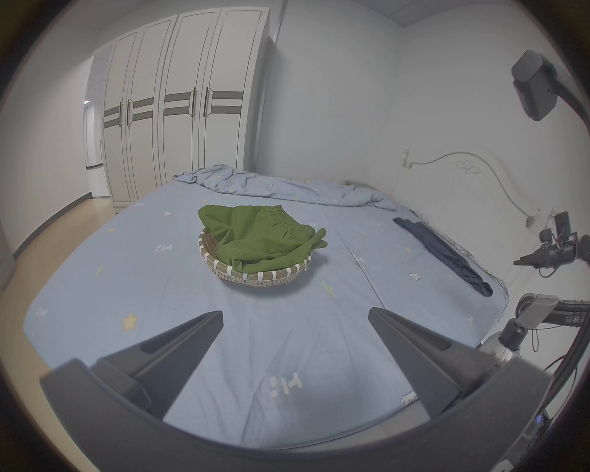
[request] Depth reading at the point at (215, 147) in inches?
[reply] 44.3 inches.
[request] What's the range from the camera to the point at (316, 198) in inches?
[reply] 37.4 inches or so.
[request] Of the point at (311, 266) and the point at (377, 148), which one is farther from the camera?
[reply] The point at (377, 148) is farther.
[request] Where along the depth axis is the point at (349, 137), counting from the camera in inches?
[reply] About 65.6 inches.
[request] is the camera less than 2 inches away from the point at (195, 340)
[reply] no
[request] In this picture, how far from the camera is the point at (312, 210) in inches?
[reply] 32.1 inches, roughly.
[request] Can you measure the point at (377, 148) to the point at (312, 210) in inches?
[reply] ~66.9 inches
